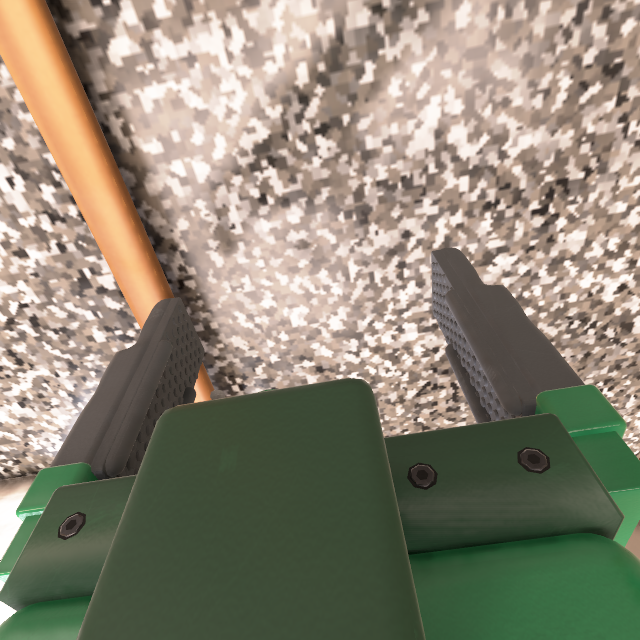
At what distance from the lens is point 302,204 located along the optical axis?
184 mm

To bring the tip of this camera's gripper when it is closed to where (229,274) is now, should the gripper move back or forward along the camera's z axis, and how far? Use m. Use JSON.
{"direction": "forward", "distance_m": 0.045}

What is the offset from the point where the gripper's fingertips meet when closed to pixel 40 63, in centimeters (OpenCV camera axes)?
(-8.8, -7.8, -2.5)

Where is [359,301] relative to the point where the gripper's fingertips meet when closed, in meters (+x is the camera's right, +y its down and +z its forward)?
(0.025, -0.004, 0.057)

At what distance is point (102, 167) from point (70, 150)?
0.037 ft

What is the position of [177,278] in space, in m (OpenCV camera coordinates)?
(-0.072, -0.021, 0.203)

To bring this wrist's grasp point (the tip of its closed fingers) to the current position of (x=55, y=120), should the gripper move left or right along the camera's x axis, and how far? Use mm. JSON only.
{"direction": "left", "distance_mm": 89}

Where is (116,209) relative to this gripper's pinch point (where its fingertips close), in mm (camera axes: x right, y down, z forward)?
(-77, -38, 2)

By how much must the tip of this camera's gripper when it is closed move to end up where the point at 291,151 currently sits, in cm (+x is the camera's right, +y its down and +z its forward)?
(-0.8, -6.5, 1.2)

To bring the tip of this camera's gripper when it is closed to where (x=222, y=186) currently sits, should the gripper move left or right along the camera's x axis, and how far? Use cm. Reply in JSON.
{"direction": "left", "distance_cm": 3.9}

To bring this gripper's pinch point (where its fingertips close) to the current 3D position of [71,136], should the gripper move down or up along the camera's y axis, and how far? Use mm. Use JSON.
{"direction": "up", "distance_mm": 60}

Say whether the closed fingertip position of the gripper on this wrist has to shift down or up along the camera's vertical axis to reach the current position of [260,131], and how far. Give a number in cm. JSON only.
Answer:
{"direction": "up", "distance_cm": 7.1}

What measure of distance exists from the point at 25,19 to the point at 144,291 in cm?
9.8

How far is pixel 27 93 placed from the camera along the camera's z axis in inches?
5.41

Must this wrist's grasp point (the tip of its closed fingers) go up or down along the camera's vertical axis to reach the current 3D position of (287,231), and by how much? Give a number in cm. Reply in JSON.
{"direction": "up", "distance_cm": 3.6}

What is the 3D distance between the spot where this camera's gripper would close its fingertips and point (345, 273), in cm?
5.3

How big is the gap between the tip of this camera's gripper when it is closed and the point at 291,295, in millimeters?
55

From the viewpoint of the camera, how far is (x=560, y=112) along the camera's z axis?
0.17 m

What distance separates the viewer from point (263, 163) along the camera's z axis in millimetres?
172
